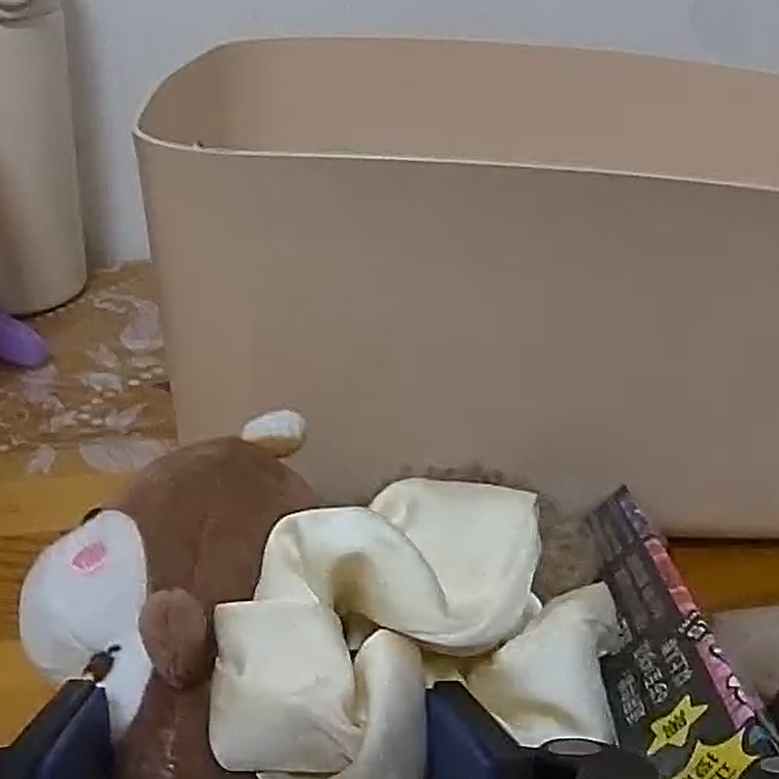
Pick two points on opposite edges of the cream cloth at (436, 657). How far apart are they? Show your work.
Actual size ≈ 6.2 cm
Endpoints: (217, 657), (596, 657)
Apparent size = 596 − 217 = 379 px
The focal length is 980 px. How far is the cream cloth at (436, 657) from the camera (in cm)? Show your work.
Depth = focal length × actual size ÷ apparent size = 980 × 6.2 ÷ 379 = 16.0 cm
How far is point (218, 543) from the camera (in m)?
0.18
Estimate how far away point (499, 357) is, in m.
0.25
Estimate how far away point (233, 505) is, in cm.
18.9
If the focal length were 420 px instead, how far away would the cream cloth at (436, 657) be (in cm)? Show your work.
Depth = focal length × actual size ÷ apparent size = 420 × 6.2 ÷ 379 = 6.9 cm
